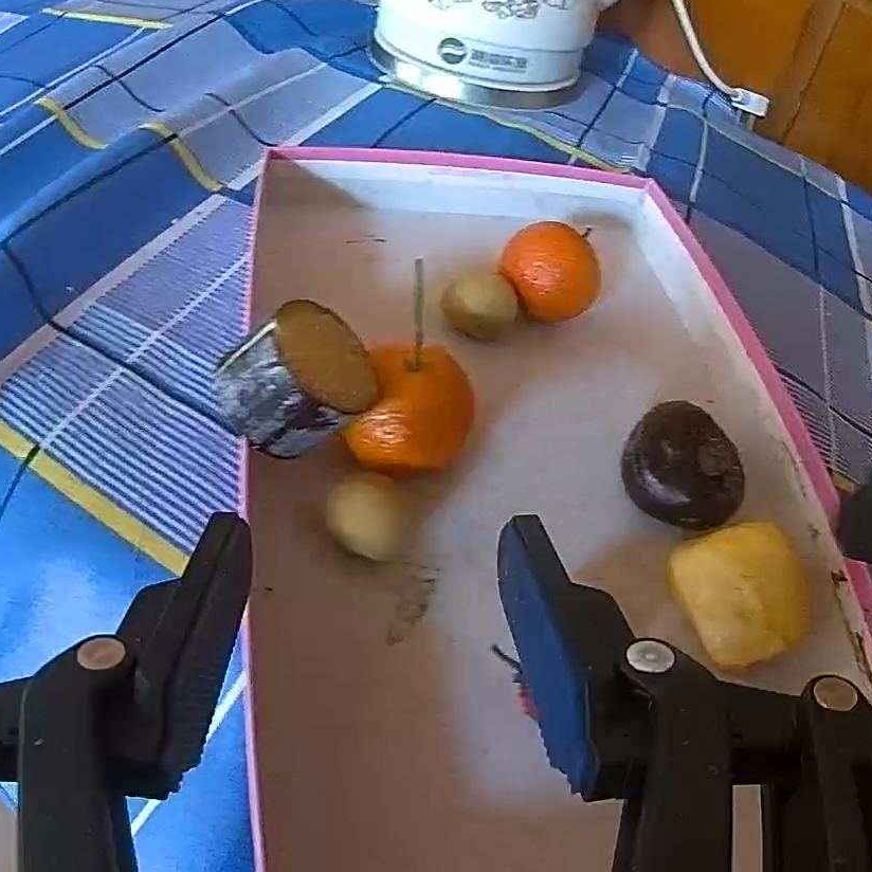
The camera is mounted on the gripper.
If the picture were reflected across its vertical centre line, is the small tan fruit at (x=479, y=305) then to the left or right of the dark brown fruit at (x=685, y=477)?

Right

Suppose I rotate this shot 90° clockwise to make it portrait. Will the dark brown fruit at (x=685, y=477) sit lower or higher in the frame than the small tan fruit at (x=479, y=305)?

Lower

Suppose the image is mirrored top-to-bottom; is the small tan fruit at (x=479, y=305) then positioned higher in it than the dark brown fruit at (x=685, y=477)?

No

